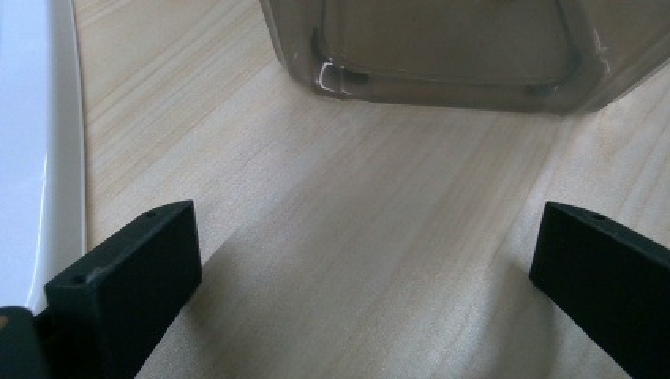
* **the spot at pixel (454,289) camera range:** 9.5 centimeters.
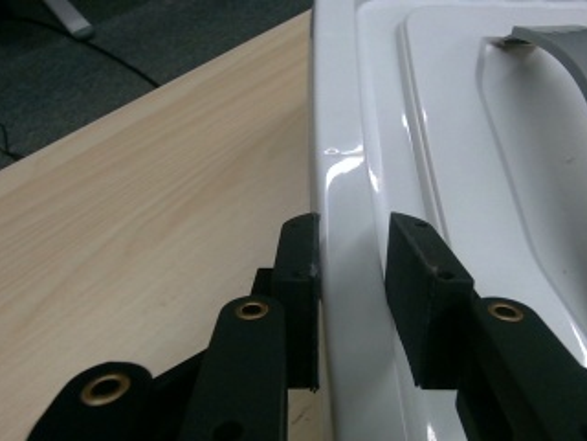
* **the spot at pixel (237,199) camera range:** 27.6 centimeters.
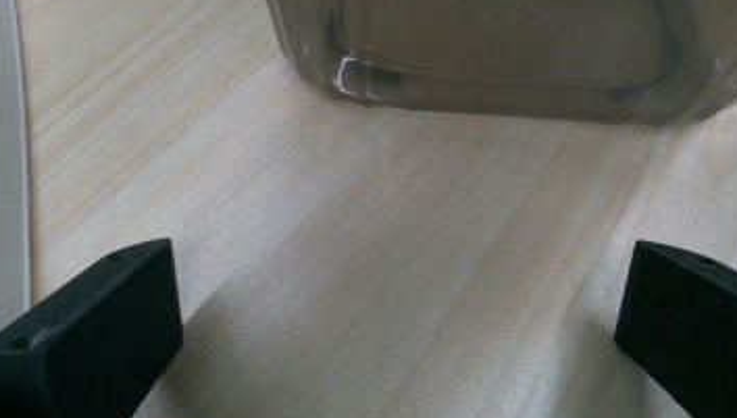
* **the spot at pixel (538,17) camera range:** 14.8 centimeters.
